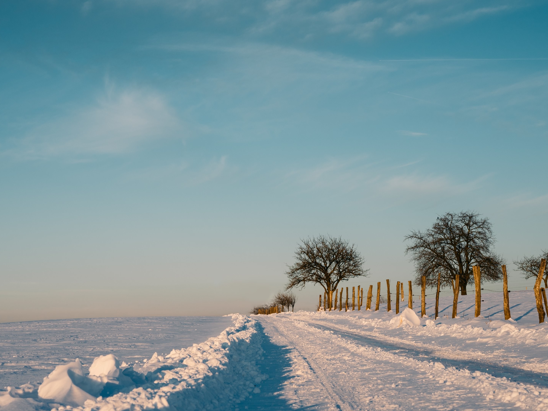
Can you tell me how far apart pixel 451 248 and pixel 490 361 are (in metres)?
38.2

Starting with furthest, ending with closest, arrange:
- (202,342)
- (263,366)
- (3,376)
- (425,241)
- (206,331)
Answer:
(425,241), (206,331), (202,342), (263,366), (3,376)

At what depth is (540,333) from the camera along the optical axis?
14.1m

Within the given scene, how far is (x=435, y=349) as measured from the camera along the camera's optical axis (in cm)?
1281

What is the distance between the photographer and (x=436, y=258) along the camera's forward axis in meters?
46.0

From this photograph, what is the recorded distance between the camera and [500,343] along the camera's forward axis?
13846 millimetres

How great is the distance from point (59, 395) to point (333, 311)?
4752 centimetres

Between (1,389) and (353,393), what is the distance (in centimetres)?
509

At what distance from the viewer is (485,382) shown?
7.15m

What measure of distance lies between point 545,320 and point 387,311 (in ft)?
50.7

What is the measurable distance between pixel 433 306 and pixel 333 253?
79.9ft

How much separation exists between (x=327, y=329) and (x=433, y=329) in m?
4.80

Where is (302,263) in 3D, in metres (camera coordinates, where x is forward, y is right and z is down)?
(58.83, 3.67, 7.74)

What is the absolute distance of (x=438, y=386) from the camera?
23.2ft

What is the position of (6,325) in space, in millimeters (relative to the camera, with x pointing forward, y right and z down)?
(22329, -14083, 6314)

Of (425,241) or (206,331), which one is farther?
(425,241)

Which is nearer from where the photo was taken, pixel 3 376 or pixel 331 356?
pixel 3 376

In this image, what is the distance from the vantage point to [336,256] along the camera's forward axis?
5926cm

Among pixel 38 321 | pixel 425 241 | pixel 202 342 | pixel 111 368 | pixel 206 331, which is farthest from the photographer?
pixel 425 241

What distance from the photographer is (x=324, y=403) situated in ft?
19.8

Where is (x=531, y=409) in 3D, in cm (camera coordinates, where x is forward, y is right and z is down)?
(561, 316, 252)

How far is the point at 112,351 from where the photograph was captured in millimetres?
11783

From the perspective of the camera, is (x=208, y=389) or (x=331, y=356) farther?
(x=331, y=356)
